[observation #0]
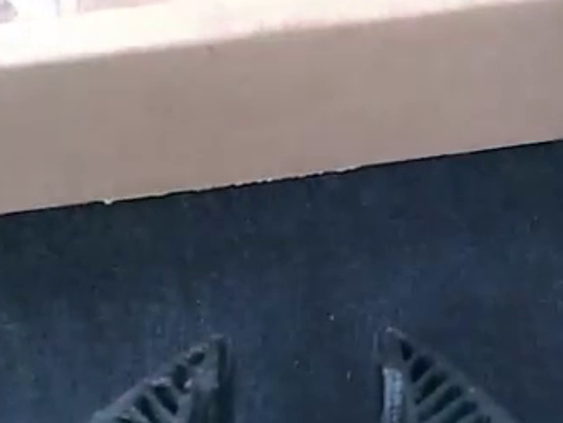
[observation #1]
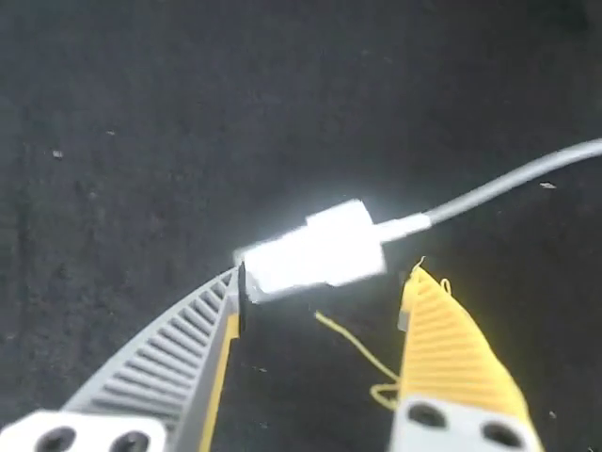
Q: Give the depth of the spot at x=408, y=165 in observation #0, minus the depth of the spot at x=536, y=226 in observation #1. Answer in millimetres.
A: 42 millimeters
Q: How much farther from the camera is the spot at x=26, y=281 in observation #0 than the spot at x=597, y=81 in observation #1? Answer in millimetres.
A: 46 millimeters
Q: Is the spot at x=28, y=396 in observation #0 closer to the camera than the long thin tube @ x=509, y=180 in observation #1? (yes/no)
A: No
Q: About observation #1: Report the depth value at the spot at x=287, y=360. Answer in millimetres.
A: 151 millimeters
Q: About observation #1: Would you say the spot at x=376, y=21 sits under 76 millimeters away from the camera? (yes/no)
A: No
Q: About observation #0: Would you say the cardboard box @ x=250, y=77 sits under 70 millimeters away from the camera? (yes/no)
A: No
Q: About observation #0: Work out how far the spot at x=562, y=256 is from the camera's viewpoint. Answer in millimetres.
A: 175 millimeters
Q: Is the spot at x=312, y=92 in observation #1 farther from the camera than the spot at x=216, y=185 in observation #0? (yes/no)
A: No
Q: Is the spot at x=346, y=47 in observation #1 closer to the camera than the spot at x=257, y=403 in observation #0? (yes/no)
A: Yes
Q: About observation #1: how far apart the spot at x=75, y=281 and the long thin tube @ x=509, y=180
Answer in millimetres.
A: 144 millimeters
